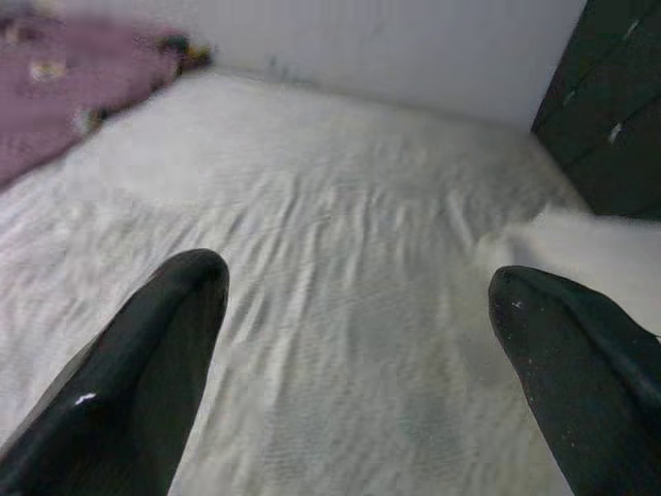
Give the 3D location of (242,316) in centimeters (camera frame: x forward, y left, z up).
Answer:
(53.5, 11.6, -8.8)

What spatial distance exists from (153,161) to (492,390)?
0.709 m

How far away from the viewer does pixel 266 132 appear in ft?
3.304

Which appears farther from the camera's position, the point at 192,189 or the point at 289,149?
the point at 289,149

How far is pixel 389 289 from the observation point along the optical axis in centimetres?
62.5

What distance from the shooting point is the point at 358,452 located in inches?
16.56

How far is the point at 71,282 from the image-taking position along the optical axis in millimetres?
535

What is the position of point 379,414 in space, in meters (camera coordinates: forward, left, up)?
(0.458, -0.050, -0.182)

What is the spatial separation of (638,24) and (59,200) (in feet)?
3.838

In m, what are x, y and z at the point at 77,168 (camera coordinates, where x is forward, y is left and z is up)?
(0.753, 0.459, 0.142)

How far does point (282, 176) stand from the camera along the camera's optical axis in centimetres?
84.7

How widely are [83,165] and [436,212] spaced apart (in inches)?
26.27

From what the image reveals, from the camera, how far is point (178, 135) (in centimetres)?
91.6

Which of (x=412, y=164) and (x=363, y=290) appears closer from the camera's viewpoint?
(x=363, y=290)

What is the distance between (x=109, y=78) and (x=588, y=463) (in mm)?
1219

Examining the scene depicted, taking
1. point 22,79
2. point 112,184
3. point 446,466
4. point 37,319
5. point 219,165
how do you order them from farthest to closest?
point 22,79
point 219,165
point 112,184
point 37,319
point 446,466

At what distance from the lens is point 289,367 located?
0.487 metres

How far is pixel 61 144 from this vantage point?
0.791 metres

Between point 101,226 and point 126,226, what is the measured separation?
0.113ft

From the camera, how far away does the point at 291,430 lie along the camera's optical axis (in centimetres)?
42.6

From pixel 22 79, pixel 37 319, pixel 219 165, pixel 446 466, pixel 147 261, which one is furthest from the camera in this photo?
pixel 22 79

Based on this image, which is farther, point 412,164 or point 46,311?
point 412,164

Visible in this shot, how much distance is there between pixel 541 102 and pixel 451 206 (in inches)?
25.31
